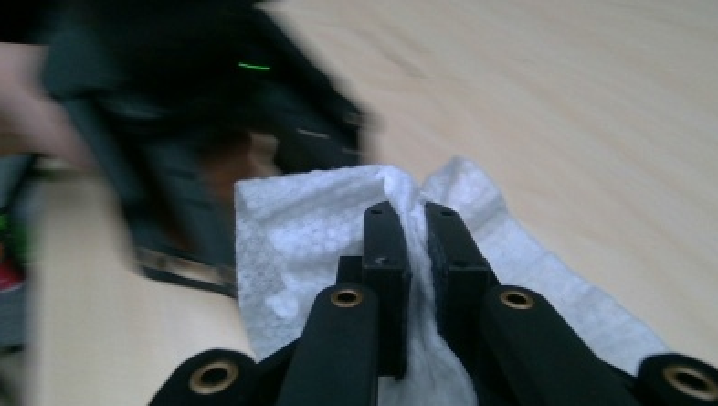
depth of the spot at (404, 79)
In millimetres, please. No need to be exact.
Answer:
298 millimetres
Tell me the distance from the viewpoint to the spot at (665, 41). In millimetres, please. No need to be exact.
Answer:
309 millimetres
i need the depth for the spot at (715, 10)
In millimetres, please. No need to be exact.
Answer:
336 millimetres
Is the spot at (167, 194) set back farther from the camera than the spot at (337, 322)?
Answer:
Yes
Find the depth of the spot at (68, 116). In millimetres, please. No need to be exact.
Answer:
113 millimetres
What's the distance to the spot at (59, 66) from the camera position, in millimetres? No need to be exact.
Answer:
112 millimetres
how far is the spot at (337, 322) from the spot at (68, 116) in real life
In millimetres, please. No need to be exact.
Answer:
103 millimetres
